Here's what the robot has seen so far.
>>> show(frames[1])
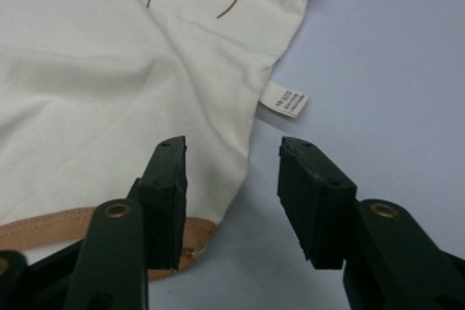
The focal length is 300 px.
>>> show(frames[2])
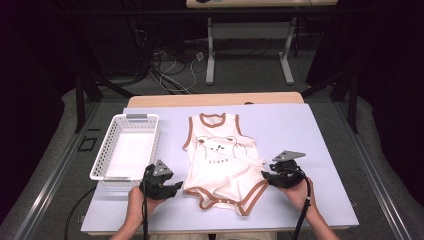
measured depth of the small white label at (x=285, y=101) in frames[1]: 148 millimetres
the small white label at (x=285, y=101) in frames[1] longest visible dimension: 21 millimetres
